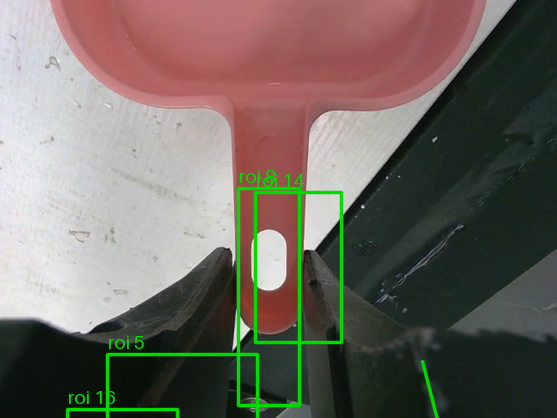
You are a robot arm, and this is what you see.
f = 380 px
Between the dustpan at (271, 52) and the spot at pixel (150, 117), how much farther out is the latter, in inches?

~2.5 inches

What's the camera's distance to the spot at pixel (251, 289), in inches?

~5.3 inches

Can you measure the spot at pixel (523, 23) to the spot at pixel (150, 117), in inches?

~7.3 inches

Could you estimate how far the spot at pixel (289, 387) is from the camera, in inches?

~14.6 inches

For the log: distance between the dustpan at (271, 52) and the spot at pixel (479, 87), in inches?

~4.5 inches

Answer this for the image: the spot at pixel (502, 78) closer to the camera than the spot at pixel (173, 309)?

No

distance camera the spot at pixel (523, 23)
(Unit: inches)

~6.6 inches

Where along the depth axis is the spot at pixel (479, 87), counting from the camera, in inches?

~7.4 inches

